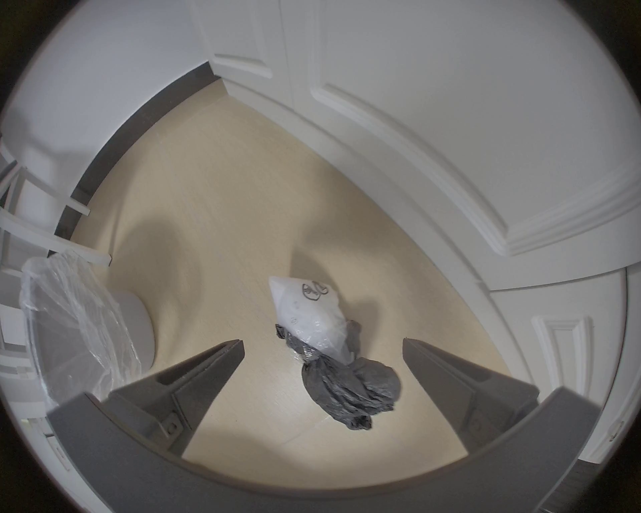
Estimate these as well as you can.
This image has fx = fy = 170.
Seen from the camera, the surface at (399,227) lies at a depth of 28.3 cm.
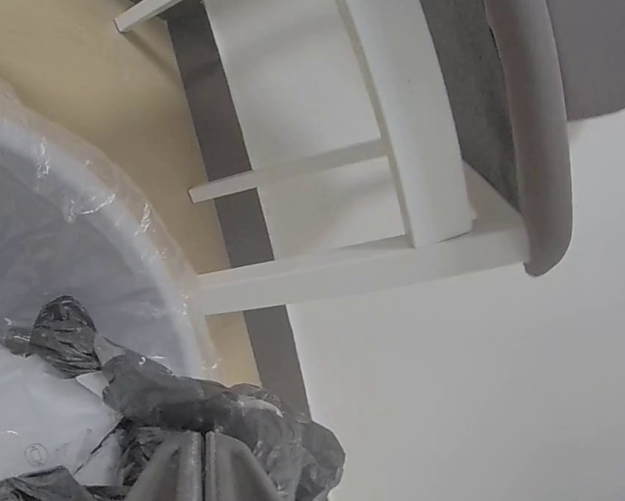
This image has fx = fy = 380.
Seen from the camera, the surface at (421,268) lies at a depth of 25.0 cm.
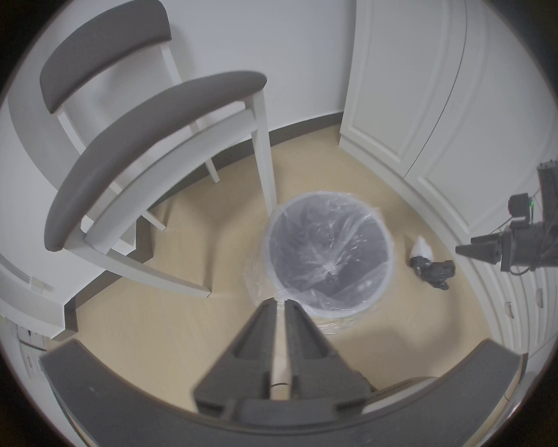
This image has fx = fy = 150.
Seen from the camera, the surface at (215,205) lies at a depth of 60.3 cm.
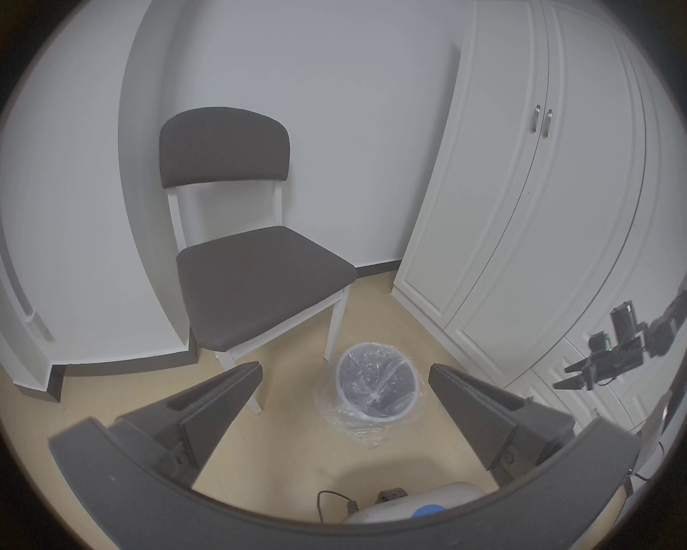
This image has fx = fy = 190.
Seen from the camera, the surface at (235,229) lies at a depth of 66.0 cm.
